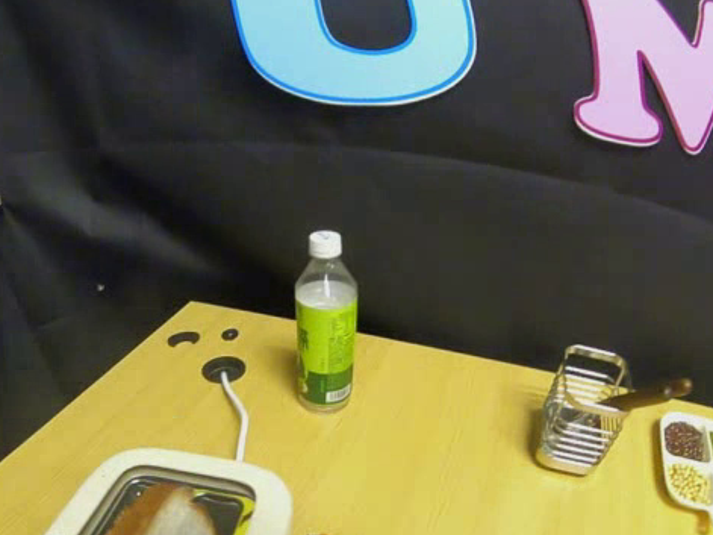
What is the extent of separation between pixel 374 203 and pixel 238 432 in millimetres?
351

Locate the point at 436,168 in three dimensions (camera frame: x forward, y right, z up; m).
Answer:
(0.584, 0.102, 0.135)

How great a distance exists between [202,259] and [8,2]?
60.1cm

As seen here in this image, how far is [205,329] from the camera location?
663 millimetres

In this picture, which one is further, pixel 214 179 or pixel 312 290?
pixel 214 179

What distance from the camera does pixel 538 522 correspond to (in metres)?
0.37

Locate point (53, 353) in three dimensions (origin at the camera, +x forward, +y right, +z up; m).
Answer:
(0.775, -0.551, -0.172)

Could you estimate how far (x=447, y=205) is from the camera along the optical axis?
0.60 m

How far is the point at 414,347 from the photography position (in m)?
0.64

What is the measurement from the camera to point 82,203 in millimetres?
695

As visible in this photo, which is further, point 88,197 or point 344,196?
point 88,197

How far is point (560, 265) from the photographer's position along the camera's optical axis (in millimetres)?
594

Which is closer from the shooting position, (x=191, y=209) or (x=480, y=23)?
(x=480, y=23)

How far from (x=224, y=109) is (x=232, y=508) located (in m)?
0.55

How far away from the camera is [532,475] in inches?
16.91

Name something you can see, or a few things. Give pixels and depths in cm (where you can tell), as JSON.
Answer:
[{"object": "green label", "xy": [324, 320], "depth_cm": 47.3}, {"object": "wire basket", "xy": [582, 411]}]

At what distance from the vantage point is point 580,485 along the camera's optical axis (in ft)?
1.36

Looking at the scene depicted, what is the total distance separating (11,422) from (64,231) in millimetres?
413
